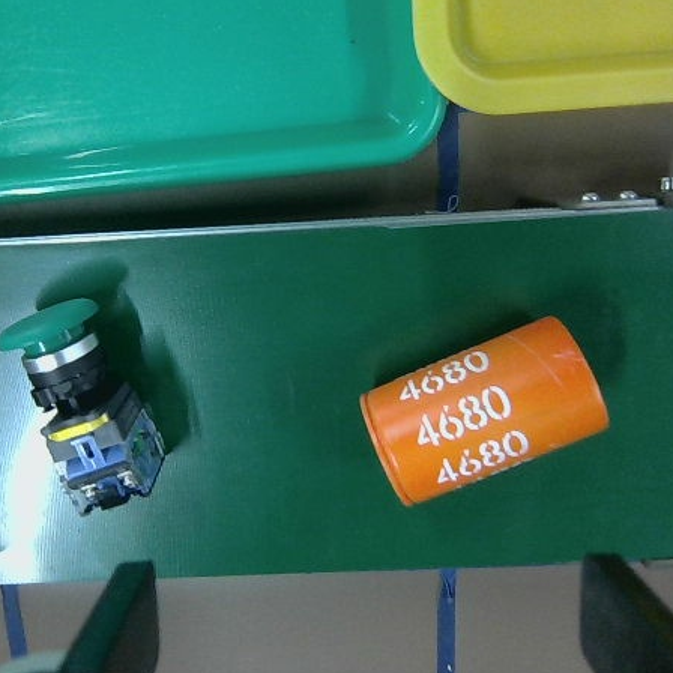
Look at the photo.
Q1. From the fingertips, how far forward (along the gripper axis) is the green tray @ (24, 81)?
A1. Roughly 0.180 meters.

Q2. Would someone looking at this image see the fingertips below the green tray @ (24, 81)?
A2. Yes.

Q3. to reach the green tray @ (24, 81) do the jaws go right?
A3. No

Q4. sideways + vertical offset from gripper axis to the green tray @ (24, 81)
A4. Left 0.145 meters, up 0.150 meters.

